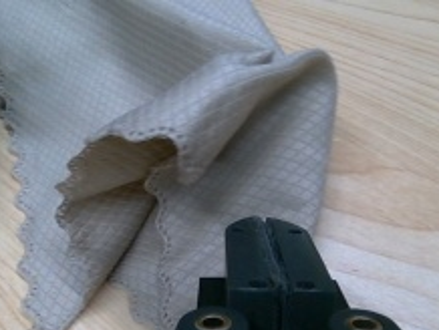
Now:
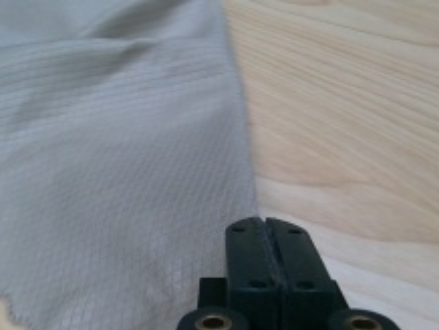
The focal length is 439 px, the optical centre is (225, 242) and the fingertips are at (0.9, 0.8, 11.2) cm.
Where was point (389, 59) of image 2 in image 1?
[415, 40]
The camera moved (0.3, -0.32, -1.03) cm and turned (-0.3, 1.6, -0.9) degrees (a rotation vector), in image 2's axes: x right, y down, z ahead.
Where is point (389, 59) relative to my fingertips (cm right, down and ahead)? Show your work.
In image 1: (415, 40)
Lens distortion: small
Without the rotation = (415, 40) rotated by (0.3, -1.6, 0.9) degrees = (404, 42)
Disparity in y = 42 - 59 = -17 px
Pixels from centre = 42 - 242 = -200 px
Depth = (focal length * move down - pixels from centre * move ahead) / disparity = (439 * (-0.32) - (-200) * (-1.03)) / (-17) = (-140.48 - 206) / (-17) = -346.48 / (-17) = 20.4 cm
Right of the camera = (x - centre x) * depth / focal length = (389 - 225) * 20.4 / 439 = 7.6 cm
Down from the camera = (y - centre y) * depth / focal length = (59 - 242) * 20.4 / 439 = -8.5 cm
Offset = (right, down, depth) - fingertips = (7.6, -8.5, 20.4) - (0.9, 0.8, 11.2) = (6.7, -9.3, 9.2) cm
Between the fingers? no
